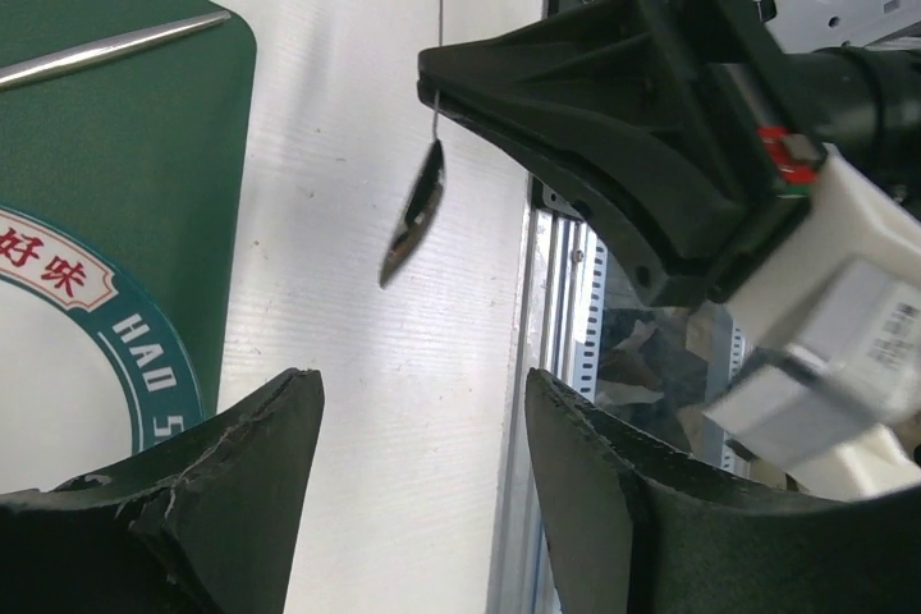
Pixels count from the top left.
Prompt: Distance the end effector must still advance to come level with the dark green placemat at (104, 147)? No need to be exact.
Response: 13 centimeters

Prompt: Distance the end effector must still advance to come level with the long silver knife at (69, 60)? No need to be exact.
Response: 15 centimeters

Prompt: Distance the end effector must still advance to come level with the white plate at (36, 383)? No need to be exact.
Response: 4 centimeters

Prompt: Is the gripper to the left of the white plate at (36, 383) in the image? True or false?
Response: false

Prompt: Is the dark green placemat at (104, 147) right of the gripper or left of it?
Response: left

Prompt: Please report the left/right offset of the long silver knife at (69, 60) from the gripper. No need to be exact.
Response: left: 15 centimeters

